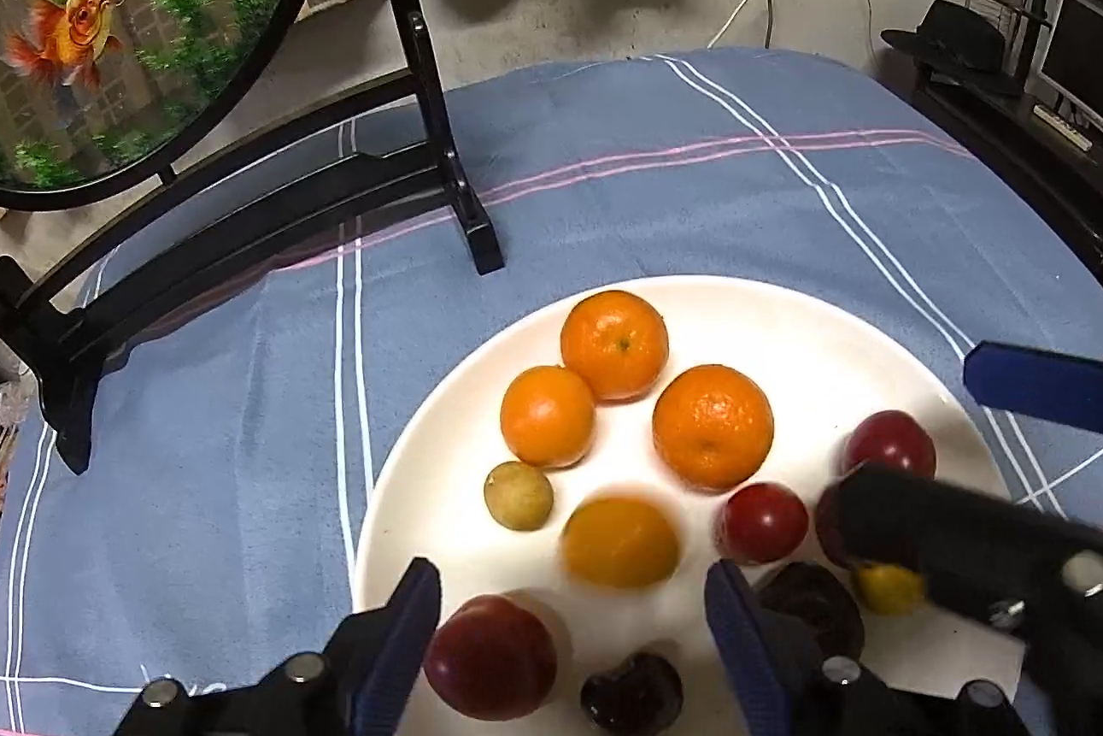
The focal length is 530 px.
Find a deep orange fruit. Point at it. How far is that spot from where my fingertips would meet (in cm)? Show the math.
Where the fingertips would meet: at (569, 566), depth ≈ 13.1 cm
Deep orange fruit: at (549, 403), depth ≈ 19.1 cm
Ahead = object depth - fingertip depth = 19.1 - 13.1 = 6.0 cm
Right of the fingertips ≈ -0.7 cm
Down from the fingertips ≈ -4.5 cm
Total distance = √(ahead² + right² + down²) = √(6.0² + (-0.7)² + (-4.5)²) = 7.5 cm
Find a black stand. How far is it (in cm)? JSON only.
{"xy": [160, 295], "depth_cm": 27.4}
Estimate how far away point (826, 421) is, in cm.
20.8
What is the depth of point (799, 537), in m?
0.17
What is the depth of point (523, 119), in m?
0.37
